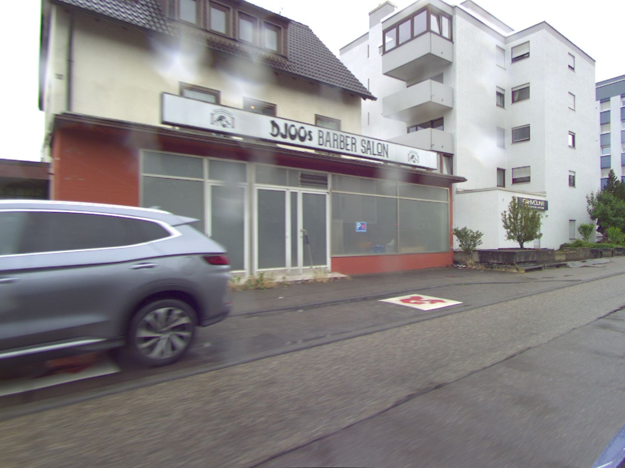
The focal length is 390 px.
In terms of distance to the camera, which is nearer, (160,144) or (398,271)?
(160,144)

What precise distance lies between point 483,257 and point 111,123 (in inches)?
483

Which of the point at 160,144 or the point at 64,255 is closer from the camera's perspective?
the point at 64,255

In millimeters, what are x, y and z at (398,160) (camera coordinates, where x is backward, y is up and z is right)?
(-12196, 2235, 2751)

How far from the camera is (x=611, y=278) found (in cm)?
1152

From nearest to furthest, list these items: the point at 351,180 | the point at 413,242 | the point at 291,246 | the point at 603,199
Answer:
the point at 291,246
the point at 351,180
the point at 413,242
the point at 603,199

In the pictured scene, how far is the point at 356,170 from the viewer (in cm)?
1194

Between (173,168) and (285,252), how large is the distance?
3430 mm

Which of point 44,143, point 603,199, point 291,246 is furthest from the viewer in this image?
point 603,199

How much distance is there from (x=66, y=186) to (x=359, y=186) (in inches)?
299

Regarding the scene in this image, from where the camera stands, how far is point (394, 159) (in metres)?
12.1

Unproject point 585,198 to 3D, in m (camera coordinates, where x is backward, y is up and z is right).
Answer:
(-28.08, 2.52, 20.39)

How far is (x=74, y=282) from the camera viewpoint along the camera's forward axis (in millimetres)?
3685

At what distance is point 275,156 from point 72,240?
6.97m

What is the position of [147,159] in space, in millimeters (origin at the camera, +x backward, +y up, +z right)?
(-8429, 1544, -3526)

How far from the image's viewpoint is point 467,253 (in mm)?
14510

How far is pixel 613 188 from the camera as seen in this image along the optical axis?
2816 cm

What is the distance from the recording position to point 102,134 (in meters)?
7.94

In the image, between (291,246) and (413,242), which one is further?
(413,242)

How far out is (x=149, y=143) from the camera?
8.47 m

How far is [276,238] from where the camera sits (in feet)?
33.9

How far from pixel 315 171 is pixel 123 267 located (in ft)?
25.1

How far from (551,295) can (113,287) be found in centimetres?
882
